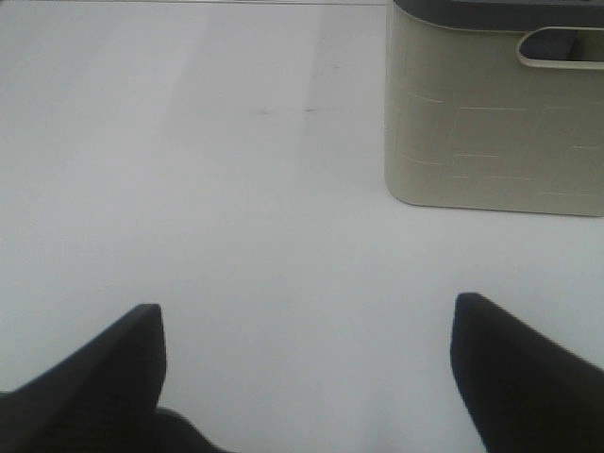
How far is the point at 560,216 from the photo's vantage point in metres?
0.433

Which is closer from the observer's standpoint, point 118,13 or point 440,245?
point 440,245

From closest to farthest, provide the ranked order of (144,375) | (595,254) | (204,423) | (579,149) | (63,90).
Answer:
(144,375) < (204,423) < (579,149) < (595,254) < (63,90)

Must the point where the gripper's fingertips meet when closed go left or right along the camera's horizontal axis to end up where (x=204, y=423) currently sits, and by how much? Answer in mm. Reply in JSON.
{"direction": "left", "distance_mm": 69}

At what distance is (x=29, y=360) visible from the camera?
36.7cm

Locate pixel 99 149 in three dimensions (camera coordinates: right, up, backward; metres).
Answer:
(-0.216, 0.065, -0.508)

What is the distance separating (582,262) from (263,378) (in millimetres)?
282

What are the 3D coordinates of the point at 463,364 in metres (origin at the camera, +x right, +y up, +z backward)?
(0.038, -0.037, -0.113)

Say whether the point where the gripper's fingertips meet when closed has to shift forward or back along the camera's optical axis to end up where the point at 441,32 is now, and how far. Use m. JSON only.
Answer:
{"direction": "forward", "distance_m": 0.175}

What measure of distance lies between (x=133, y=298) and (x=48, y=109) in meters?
0.291

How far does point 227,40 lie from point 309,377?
1.500ft

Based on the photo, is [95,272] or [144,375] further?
[95,272]

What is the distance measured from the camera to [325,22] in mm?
647

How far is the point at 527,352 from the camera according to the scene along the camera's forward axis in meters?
0.088

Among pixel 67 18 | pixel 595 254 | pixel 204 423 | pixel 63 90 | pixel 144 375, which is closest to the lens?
pixel 144 375

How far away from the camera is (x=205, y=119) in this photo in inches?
20.98

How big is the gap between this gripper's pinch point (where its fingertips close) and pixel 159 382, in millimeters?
37

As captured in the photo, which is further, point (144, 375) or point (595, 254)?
point (595, 254)

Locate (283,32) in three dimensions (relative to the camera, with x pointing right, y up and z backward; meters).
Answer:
(-0.025, 0.238, -0.635)

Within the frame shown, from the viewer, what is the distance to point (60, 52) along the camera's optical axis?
0.622 metres

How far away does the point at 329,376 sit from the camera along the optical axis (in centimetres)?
35.1

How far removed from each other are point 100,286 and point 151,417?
32.8 centimetres

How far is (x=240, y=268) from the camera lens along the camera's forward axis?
411mm

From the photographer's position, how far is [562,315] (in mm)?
374

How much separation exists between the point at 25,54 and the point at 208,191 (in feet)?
1.180

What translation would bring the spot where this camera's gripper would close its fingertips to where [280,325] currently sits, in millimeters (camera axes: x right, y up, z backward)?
(-17, -60, -257)
